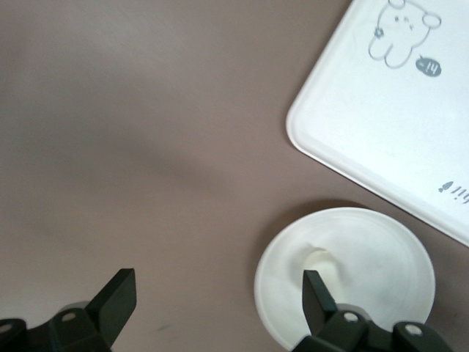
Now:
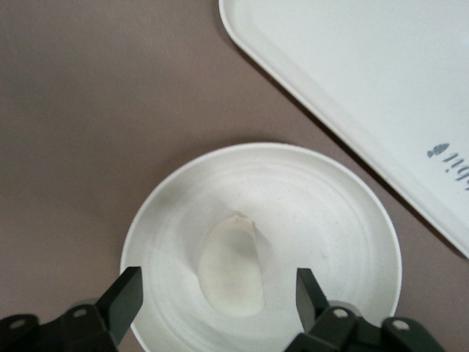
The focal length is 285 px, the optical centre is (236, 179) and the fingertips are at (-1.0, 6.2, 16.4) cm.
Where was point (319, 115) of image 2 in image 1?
[360, 181]
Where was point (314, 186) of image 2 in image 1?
[365, 224]
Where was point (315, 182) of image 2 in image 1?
[365, 222]
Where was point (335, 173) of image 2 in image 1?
[377, 216]
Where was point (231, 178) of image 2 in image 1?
[311, 227]
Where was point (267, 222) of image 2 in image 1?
[339, 250]
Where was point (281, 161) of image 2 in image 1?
[342, 214]
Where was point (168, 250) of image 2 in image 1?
[278, 276]
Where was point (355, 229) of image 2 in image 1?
[396, 246]
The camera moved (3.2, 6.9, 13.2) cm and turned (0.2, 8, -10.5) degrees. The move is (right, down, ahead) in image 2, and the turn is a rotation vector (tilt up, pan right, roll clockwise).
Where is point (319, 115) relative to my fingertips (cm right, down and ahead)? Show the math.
In image 1: (360, 181)
Lens distortion: small
With the camera's turn undone = (360, 181) rotated by (-0.2, -8, 10.5) degrees = (313, 200)
Shift in y = 200 − 115 = 85 px
Pixels from centre = 200 − 179 = 21 px
Depth = (focal length × move down − pixels from centre × move ahead) / shift = (285 × 6.9 − 21 × 13.2) / 85 = (1966.5 − 277.2) / 85 = 1689.3 / 85 = 19.9 cm
Right of the camera = (x − centre x) × depth / focal length = (319 − 236) × 19.9 / 285 = 5.8 cm
Down from the camera = (y − centre y) × depth / focal length = (115 − 179) × 19.9 / 285 = -4.5 cm
From the fingertips = (right, down, depth) − fingertips = (5.8, -4.5, 19.9) − (-1.0, 6.2, 16.4) = (6.8, -10.7, 3.5) cm
Would closing now pinch that exact spot? no
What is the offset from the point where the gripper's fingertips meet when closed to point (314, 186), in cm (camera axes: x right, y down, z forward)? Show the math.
In image 1: (365, 224)
Lens distortion: small
With the camera's turn undone = (365, 224) rotated by (-0.2, -8, 10.5) degrees = (310, 241)
Shift in y = 241 − 186 = 55 px
Pixels from centre = 241 − 179 = 62 px
Depth = (focal length × move down − pixels from centre × move ahead) / shift = (285 × 6.9 − 62 × 13.2) / 55 = (1966.5 − 818.4) / 55 = 1148.1 / 55 = 20.9 cm
Right of the camera = (x − centre x) × depth / focal length = (314 − 236) × 20.9 / 285 = 5.7 cm
Down from the camera = (y − centre y) × depth / focal length = (186 − 179) × 20.9 / 285 = 0.5 cm
From the fingertips = (right, down, depth) − fingertips = (5.7, 0.5, 20.9) − (-1.0, 6.2, 16.4) = (6.7, -5.7, 4.5) cm
Would closing now pinch that exact spot? no
